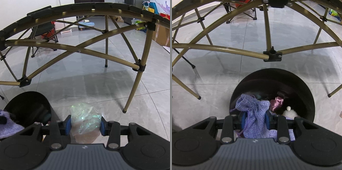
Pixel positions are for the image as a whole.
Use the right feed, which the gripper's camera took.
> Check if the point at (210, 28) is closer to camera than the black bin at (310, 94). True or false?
true
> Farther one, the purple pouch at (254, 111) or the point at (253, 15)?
the point at (253, 15)
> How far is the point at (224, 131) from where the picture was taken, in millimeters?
68 mm
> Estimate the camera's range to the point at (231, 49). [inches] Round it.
8 in
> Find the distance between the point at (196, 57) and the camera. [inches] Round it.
28 in
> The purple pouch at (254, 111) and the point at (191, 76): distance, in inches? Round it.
27 in
